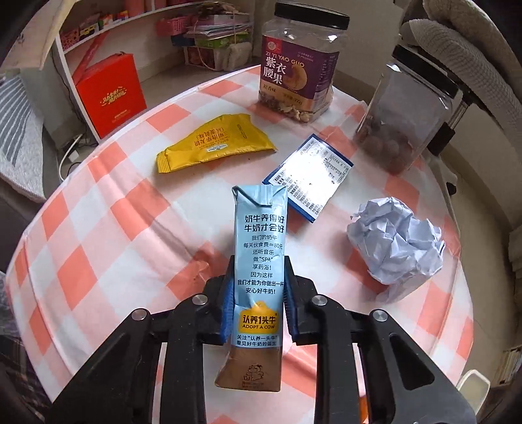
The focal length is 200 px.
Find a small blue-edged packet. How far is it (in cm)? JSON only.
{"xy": [309, 177], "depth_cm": 18.2}
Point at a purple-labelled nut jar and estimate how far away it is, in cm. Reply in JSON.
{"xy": [299, 67], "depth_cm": 18.8}
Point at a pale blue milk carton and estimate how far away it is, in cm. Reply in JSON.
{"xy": [258, 277], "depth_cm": 9.5}
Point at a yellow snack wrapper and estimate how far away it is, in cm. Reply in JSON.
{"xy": [215, 143], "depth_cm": 21.8}
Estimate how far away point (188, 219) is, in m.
0.178
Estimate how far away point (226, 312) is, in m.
0.075
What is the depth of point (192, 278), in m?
0.154
